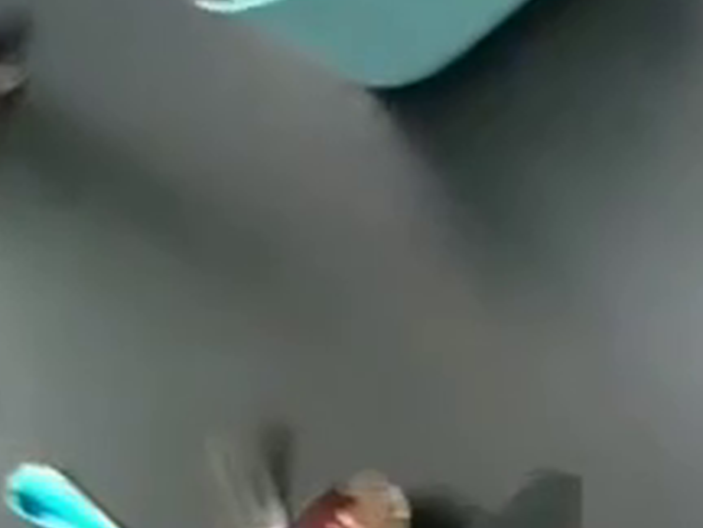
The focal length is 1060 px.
Of the two, the surface at <66, 223> and the surface at <649, 272>, the one nearest the camera is the surface at <649, 272>.
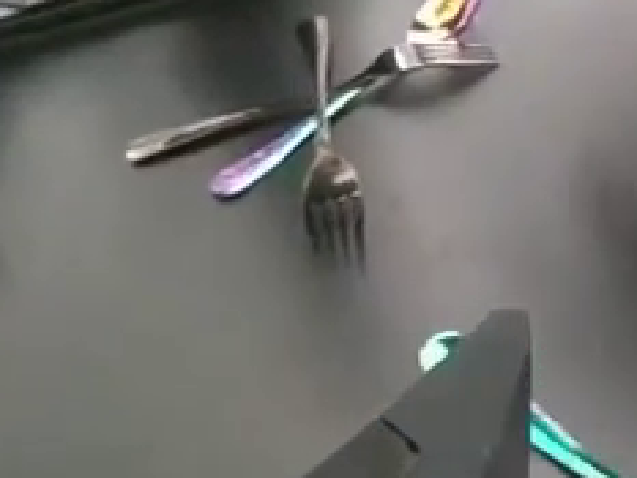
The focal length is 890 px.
Of the two, the surface at <414, 279> and the surface at <17, 20>, the one nearest the camera is the surface at <414, 279>.
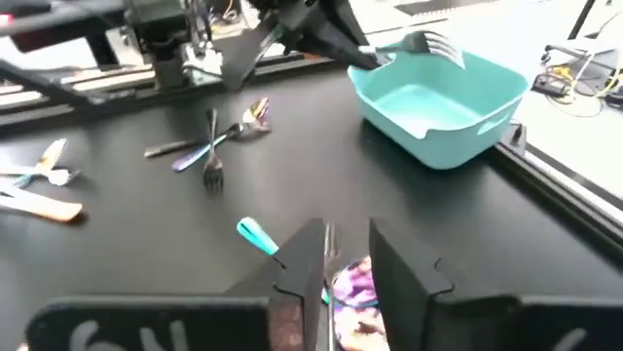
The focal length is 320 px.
Of the two, the surface at <150, 89> and the surface at <467, 151>, the one nearest the camera is the surface at <467, 151>.
